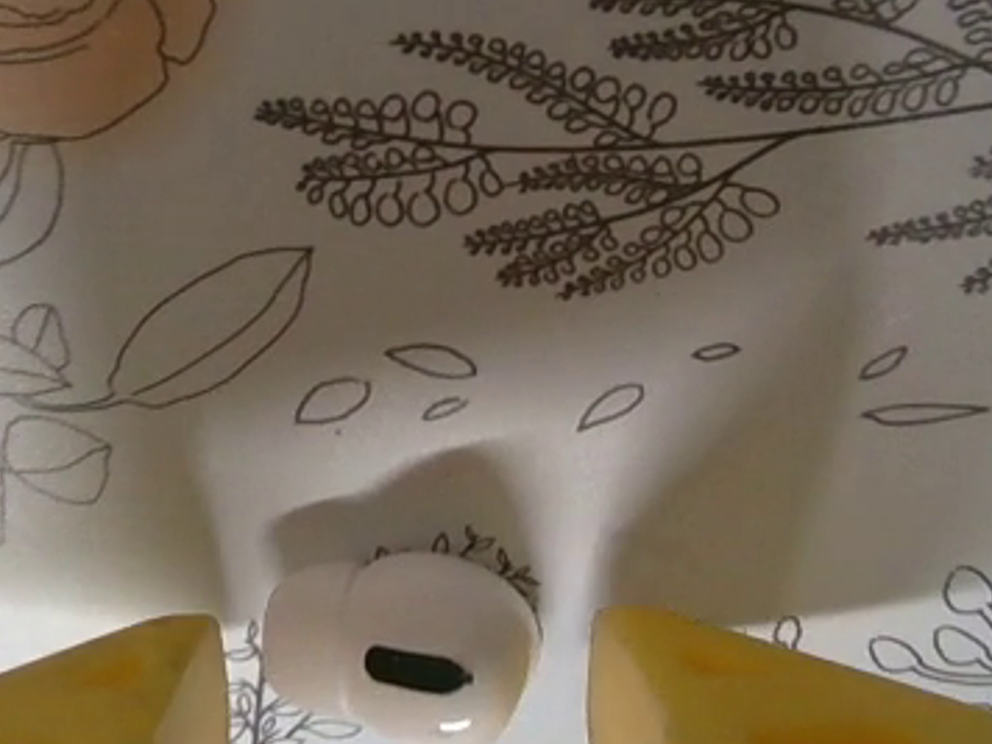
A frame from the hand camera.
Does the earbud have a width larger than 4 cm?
No
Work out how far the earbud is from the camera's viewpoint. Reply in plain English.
By my estimate, the earbud is 8.7 cm from the camera.
